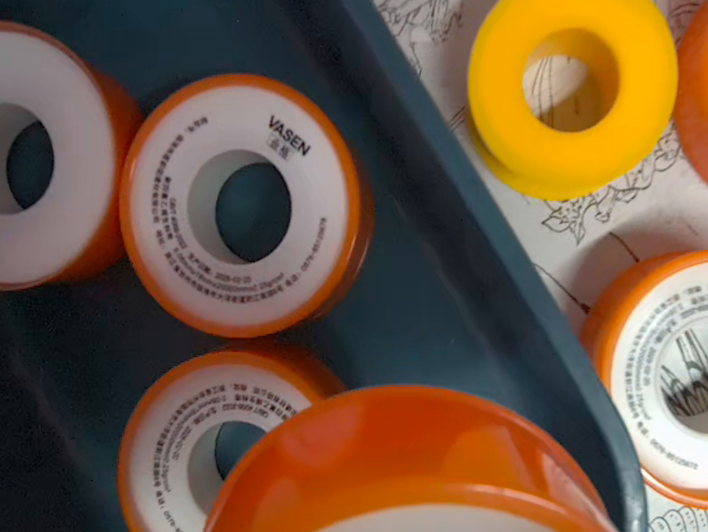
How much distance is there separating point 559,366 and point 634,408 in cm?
5.1

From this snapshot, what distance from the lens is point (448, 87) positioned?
199mm

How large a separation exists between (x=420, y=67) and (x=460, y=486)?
0.522 ft

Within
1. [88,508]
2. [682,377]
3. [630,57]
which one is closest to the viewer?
[630,57]

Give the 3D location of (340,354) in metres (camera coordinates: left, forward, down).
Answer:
(0.004, 0.201, 0.028)

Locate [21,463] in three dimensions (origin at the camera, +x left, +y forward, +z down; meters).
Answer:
(0.102, 0.200, 0.058)

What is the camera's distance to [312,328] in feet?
0.663

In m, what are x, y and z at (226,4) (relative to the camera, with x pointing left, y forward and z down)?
(0.039, 0.208, -0.077)

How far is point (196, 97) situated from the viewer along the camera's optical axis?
0.182m

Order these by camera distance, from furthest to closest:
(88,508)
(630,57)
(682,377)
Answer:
(88,508) > (682,377) > (630,57)

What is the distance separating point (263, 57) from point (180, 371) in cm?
9.6

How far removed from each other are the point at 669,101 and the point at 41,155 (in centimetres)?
19.6

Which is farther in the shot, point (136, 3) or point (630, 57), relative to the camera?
point (136, 3)

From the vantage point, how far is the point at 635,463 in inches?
5.06

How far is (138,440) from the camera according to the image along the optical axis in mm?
186

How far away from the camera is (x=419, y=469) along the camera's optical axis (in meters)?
0.067

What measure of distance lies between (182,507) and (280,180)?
9.9 cm

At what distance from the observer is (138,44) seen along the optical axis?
21.3 centimetres

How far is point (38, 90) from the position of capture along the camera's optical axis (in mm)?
193

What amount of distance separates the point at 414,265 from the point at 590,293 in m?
0.058

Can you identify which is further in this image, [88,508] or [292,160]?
[88,508]

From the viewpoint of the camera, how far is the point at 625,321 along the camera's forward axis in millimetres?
167

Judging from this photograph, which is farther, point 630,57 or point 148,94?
point 148,94
